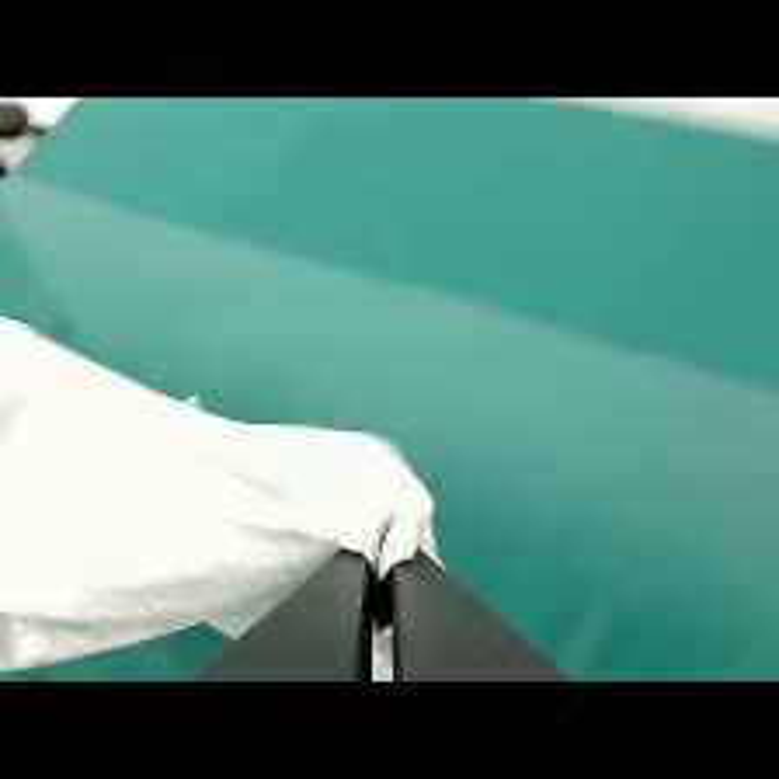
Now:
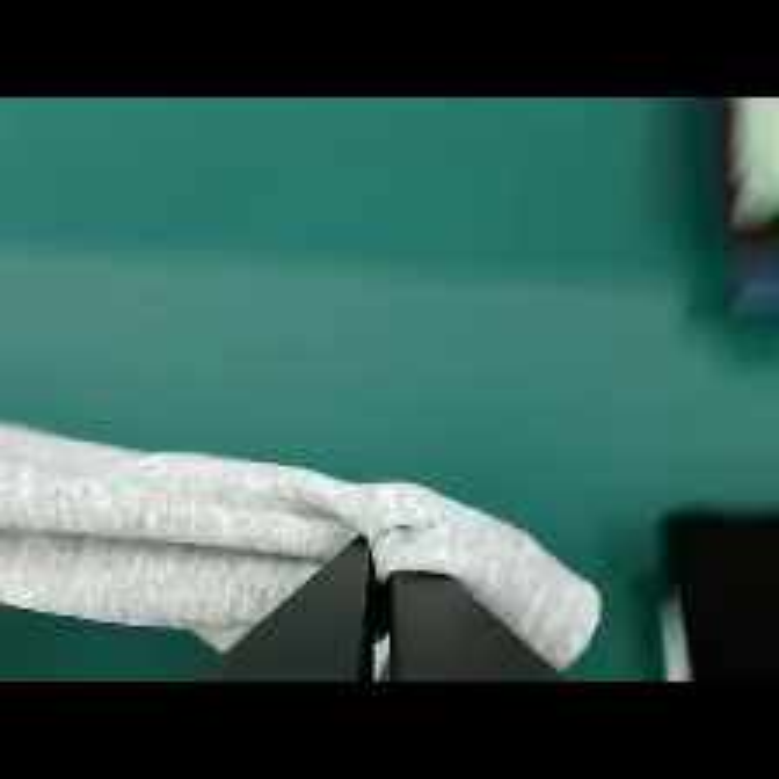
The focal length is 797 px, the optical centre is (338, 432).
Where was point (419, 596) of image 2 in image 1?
on the gripper
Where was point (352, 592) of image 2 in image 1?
on the gripper
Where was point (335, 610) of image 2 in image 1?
on the gripper
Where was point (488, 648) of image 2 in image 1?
on the gripper
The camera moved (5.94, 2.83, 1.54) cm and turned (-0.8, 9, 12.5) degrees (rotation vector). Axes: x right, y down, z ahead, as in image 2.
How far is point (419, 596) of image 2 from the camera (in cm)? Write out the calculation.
In image 1: it moves with the camera, so can't triangulate
Depth: about 13.4 cm
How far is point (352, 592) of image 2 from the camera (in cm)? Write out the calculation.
In image 1: it moves with the camera, so can't triangulate
Depth: about 13.7 cm
